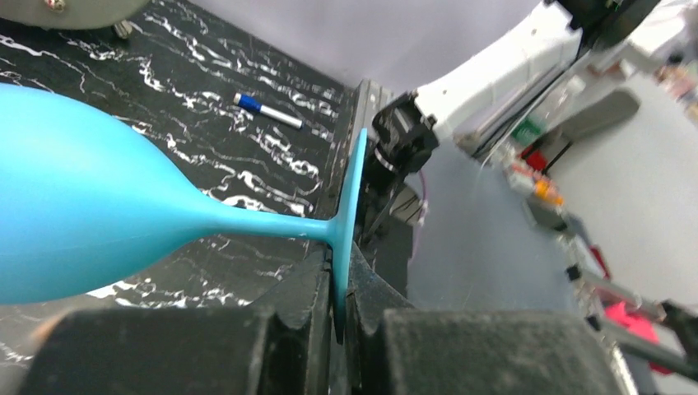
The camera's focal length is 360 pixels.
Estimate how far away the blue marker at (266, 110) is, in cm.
53.5
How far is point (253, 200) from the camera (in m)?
0.44
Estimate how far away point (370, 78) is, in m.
0.76
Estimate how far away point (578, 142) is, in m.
2.75
